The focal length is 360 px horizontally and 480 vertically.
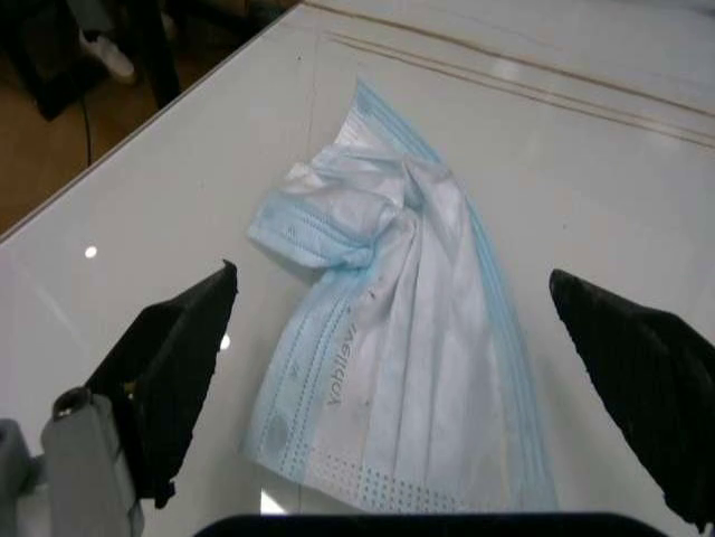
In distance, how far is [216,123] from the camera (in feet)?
0.653

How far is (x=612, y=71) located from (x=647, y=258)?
0.129m

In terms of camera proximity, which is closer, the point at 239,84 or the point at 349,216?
the point at 349,216

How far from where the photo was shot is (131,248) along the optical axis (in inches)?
6.12

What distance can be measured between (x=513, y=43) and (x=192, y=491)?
27.4cm

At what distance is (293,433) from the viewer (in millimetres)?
113

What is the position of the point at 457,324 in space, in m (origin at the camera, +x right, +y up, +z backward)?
(0.039, -0.015, -0.136)

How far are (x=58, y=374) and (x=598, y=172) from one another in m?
0.249

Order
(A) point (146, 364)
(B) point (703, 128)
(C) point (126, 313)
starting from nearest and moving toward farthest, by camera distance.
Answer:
(A) point (146, 364) < (C) point (126, 313) < (B) point (703, 128)

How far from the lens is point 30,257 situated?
152 mm

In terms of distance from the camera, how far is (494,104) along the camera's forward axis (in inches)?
8.45

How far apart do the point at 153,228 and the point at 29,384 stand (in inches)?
2.43

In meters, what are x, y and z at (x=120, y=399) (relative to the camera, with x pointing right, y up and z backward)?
(-0.045, -0.018, -0.068)

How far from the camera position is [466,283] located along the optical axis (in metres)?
0.143

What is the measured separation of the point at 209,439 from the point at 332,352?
45mm

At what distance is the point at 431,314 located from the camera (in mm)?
136

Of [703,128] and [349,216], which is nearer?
[349,216]

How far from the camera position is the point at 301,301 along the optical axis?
0.141m

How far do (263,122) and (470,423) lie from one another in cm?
15.7

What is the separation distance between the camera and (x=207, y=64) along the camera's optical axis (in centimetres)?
170.7

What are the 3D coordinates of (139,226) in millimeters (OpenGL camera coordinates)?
(-97, 15, -162)

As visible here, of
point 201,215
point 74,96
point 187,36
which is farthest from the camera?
point 187,36

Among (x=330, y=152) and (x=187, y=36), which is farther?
(x=187, y=36)
